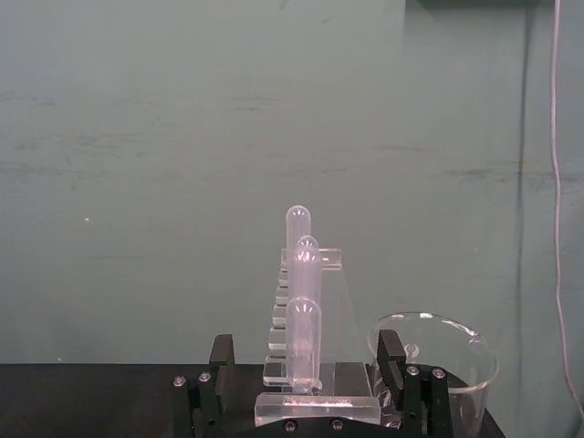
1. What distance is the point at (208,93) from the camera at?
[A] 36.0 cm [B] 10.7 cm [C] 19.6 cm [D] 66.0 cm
D
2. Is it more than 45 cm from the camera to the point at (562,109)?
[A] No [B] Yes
B
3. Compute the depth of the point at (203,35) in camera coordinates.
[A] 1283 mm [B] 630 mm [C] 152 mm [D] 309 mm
B
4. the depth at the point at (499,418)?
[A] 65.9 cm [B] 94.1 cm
B
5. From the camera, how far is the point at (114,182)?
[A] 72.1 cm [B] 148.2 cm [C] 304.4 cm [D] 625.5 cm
A
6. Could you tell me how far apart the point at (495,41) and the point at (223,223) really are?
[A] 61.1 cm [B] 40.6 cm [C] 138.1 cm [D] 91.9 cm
A
